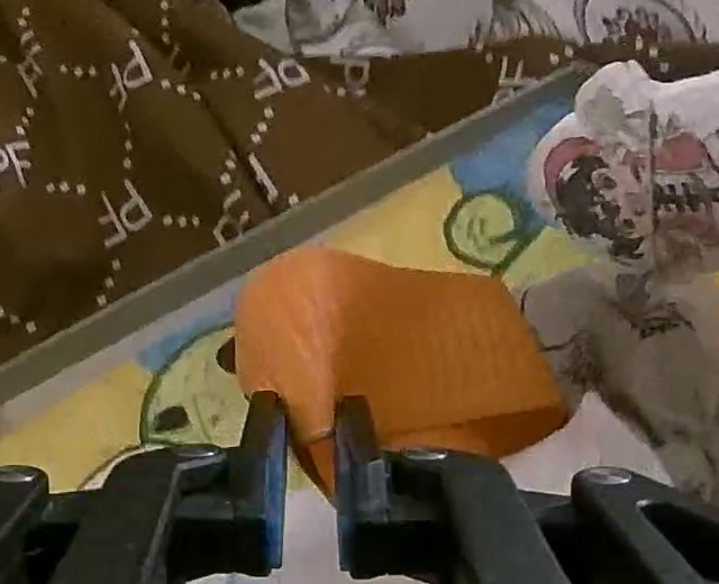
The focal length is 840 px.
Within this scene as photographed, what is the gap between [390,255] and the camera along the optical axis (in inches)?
13.65

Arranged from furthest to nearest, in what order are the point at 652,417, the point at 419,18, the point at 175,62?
the point at 419,18
the point at 175,62
the point at 652,417

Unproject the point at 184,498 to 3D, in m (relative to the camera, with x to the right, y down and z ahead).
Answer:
(-0.021, 0.025, 0.099)

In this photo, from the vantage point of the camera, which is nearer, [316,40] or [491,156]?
[491,156]

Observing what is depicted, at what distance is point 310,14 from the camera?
561 millimetres

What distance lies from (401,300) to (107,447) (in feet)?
0.619

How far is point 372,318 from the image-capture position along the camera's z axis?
16.9 centimetres

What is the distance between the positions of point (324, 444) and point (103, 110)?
32.6 centimetres

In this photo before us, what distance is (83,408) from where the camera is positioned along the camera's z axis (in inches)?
13.21

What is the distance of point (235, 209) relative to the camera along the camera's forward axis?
381 mm

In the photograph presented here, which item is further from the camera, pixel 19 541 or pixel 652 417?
pixel 652 417

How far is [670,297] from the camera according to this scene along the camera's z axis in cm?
21.5

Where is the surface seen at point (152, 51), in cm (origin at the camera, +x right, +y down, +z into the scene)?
(-10.9, -12.6, 41.9)

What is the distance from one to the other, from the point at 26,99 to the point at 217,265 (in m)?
0.167

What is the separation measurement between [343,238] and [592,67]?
0.134m

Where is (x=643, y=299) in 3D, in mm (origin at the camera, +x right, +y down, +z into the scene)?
(75, 3, 215)

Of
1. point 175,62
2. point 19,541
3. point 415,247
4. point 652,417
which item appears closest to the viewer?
point 19,541

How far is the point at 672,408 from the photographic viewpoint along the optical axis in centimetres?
18.7

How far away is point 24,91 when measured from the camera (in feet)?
1.390

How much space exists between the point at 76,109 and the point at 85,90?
0.040 ft

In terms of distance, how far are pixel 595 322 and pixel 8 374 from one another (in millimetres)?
244

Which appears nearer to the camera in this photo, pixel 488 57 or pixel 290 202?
pixel 290 202

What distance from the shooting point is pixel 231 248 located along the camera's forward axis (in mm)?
351
